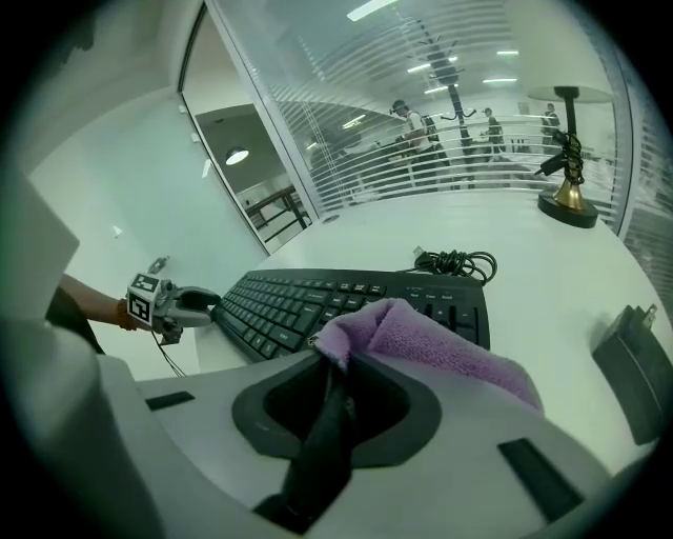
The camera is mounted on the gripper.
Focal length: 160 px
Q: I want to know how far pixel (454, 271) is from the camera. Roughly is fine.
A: Looks like 14 centimeters.
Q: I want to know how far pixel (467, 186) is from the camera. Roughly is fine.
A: Looks like 32 centimeters.
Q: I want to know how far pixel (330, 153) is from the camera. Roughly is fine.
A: Looks like 49 centimeters.
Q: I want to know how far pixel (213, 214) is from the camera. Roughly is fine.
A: Looks like 107 centimeters.
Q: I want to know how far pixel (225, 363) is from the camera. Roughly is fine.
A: Looks like 19 centimeters.
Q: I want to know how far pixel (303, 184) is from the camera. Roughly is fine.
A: Looks like 62 centimeters.
